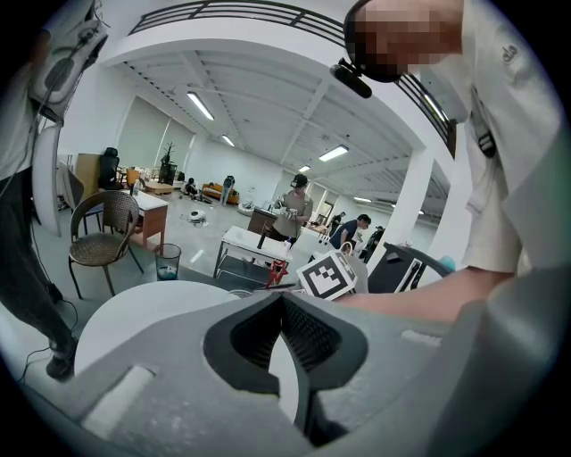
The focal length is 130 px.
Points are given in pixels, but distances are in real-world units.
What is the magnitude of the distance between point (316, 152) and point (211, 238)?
3.60 metres

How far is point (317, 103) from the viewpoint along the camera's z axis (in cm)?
147.6

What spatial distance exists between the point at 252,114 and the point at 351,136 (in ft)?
7.52

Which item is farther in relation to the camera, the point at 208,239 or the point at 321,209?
the point at 321,209

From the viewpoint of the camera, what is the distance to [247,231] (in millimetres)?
1561

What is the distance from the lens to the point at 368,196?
423.8cm

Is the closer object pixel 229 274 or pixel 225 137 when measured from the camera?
pixel 229 274

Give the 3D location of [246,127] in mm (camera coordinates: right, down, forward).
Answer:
(-1077, -3009, 3500)

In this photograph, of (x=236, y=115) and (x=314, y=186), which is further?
(x=314, y=186)

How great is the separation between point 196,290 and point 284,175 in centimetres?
512.5

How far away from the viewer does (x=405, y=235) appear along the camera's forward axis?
4.088ft

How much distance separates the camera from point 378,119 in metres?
1.39

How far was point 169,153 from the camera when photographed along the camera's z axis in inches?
128.56

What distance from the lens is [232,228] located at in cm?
146.5

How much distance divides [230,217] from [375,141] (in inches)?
172.39

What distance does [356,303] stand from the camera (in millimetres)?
178

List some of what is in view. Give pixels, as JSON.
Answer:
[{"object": "star", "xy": [277, 270]}]

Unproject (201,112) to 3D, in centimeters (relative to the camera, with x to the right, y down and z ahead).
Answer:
(-247.8, -346.4, 302.2)
